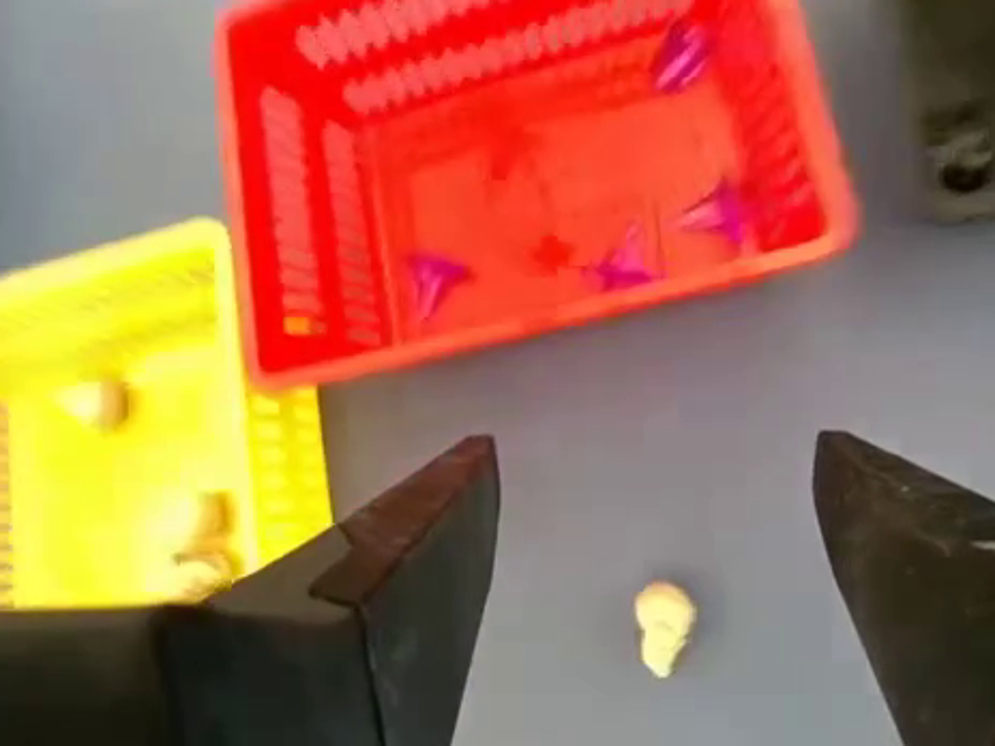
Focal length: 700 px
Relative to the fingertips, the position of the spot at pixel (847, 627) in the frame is lower.
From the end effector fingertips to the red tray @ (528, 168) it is 15.5 cm.
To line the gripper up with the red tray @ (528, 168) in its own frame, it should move 3.1 cm left and 3.5 cm up.
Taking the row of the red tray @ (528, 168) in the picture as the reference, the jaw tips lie below it.
